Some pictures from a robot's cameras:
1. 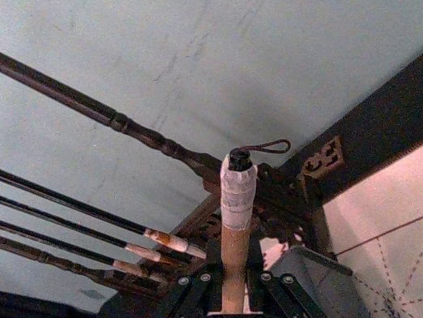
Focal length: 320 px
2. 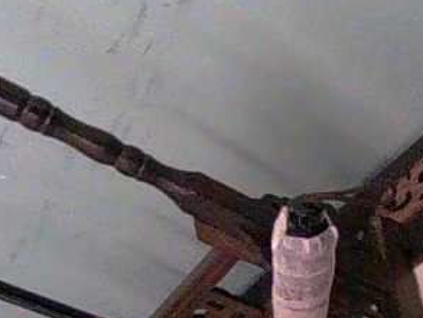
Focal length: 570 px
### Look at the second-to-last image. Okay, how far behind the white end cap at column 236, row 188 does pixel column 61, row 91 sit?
3.4 inches

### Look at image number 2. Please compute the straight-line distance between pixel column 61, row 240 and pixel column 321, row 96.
9.6 inches

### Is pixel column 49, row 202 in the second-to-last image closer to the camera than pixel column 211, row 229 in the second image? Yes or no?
No

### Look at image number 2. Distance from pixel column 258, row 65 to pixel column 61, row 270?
10.5 inches

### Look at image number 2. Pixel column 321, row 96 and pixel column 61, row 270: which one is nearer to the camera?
Pixel column 321, row 96

